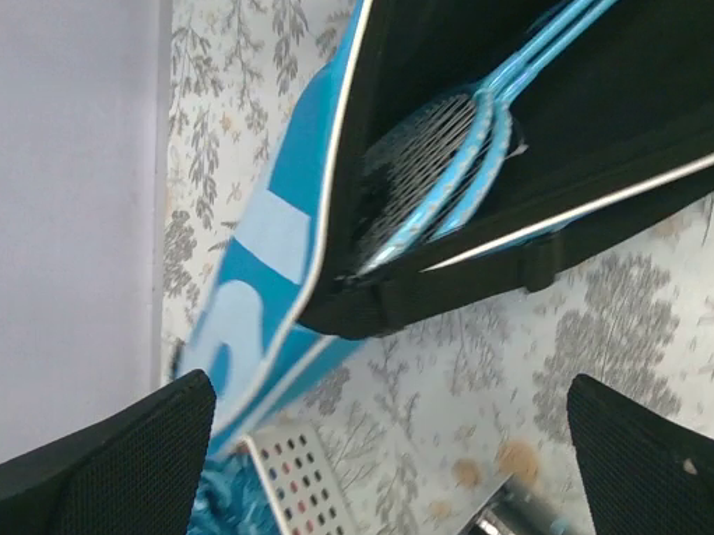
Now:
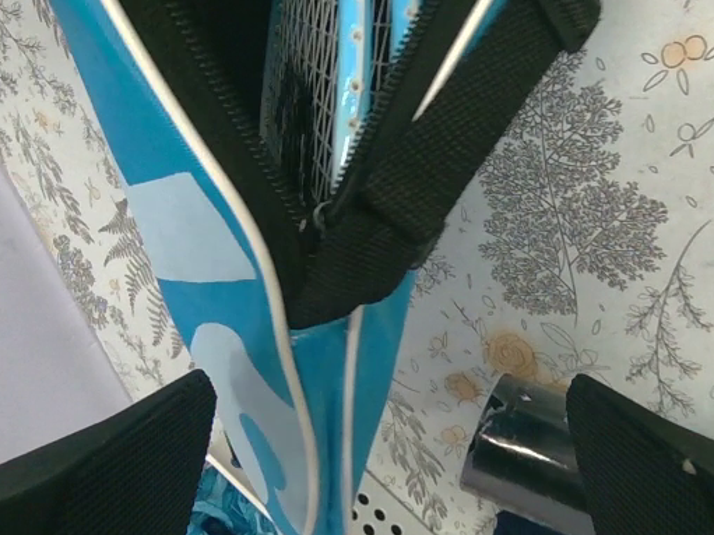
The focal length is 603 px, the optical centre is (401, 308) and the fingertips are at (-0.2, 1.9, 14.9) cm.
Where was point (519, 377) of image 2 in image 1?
[519, 483]
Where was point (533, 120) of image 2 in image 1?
[614, 305]
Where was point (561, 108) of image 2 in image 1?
[637, 306]
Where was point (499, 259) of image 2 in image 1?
[544, 389]
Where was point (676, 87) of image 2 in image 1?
out of view
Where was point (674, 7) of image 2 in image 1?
out of view
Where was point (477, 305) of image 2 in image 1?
[510, 415]
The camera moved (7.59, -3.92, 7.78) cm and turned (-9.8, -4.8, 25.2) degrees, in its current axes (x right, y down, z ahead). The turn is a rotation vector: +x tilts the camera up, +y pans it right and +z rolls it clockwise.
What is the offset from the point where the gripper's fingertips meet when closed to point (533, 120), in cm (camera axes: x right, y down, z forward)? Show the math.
Match in image 1: (614, 305)
Lens distortion: small
Without the rotation = (614, 305) rotated by (9.8, 4.8, -25.2) degrees = (632, 94)
Shift in x = 632 - 533 = 99 px
Pixels from centre = 632 - 401 = 231 px
Depth = (focal length × move right - pixels from centre × move ahead) / shift = (603 × 7.59 - 231 × 7.78) / 99 = (4576.77 - 1797.18) / 99 = 2779.59 / 99 = 28.1 cm
Right of the camera = (x - centre x) × depth / focal length = (533 - 401) × 28.1 / 603 = 6.2 cm
Down from the camera = (y - centre y) × depth / focal length = (120 - 308) × 28.1 / 603 = -8.8 cm
Offset = (right, down, depth) - fingertips = (6.2, -8.8, 28.1) - (-0.2, 1.9, 14.9) = (6.4, -10.7, 13.2) cm
If I closed now, would that point be between the fingertips? no
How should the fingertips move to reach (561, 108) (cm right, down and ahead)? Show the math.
Match in image 1: (637, 306)
Lens distortion: small
Without the rotation = (637, 306) rotated by (9.8, 4.8, -25.2) degrees = (656, 83)
Shift in x = 656 - 561 = 95 px
Pixels from centre = 656 - 401 = 255 px
Depth = (focal length × move right - pixels from centre × move ahead) / shift = (603 × 7.59 - 255 × 7.78) / 95 = (4576.77 - 1983.9) / 95 = 2592.87 / 95 = 27.3 cm
Right of the camera = (x - centre x) × depth / focal length = (561 - 401) × 27.3 / 603 = 7.2 cm
Down from the camera = (y - centre y) × depth / focal length = (108 - 308) × 27.3 / 603 = -9.1 cm
Offset = (right, down, depth) - fingertips = (7.2, -9.1, 27.3) - (-0.2, 1.9, 14.9) = (7.4, -11.0, 12.4) cm
If I closed now, would that point be between the fingertips? no
